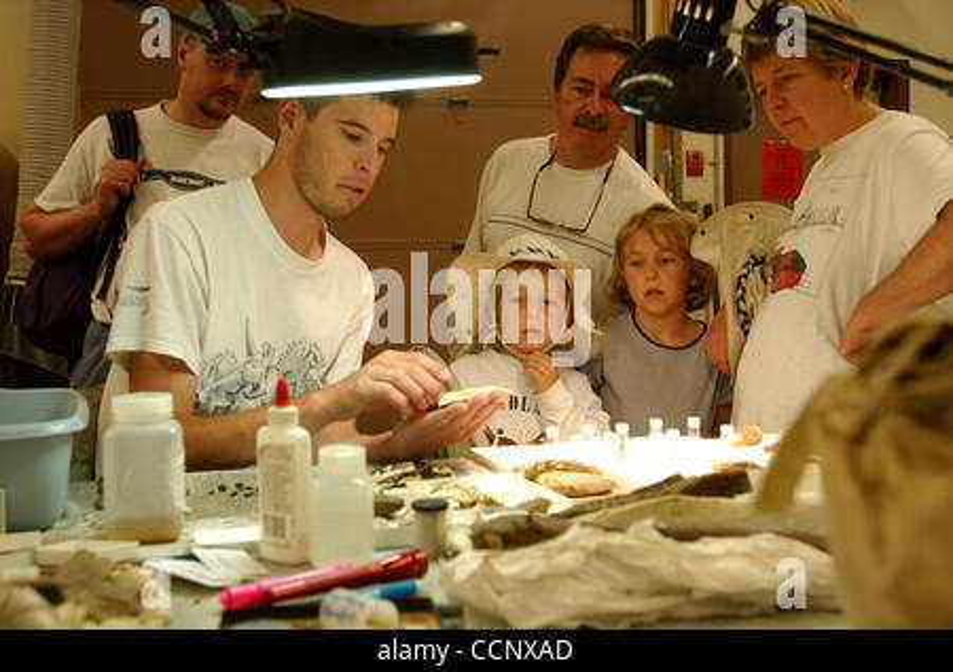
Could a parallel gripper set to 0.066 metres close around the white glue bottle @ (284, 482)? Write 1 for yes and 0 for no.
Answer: 1
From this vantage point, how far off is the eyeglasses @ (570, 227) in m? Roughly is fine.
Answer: 2.2 metres
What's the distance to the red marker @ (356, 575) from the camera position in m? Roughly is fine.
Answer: 1.2 metres
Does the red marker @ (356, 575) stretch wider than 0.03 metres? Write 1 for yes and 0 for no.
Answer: 0
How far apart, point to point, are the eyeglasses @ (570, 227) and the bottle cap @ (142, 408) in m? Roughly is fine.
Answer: 1.1 metres
